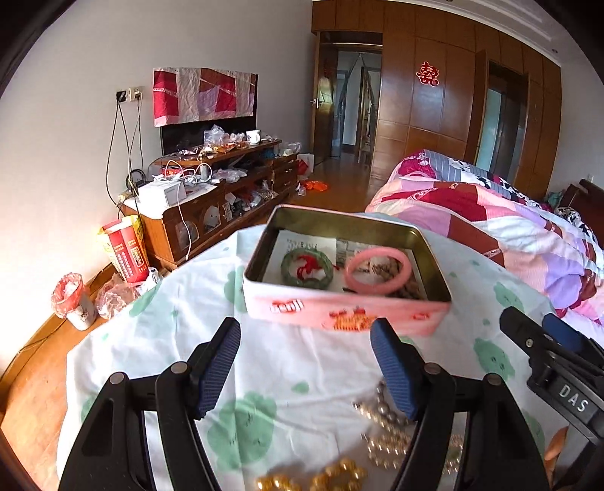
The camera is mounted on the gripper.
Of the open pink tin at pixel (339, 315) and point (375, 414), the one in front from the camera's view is point (375, 414).
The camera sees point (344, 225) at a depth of thirty-one centimetres.
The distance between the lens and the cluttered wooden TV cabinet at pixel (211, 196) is one hundred thirteen centimetres.
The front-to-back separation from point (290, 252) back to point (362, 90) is two hundred seventy-eight centimetres.
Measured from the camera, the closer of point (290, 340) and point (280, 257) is point (290, 340).
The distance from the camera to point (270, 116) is one hundred ninety-five centimetres.
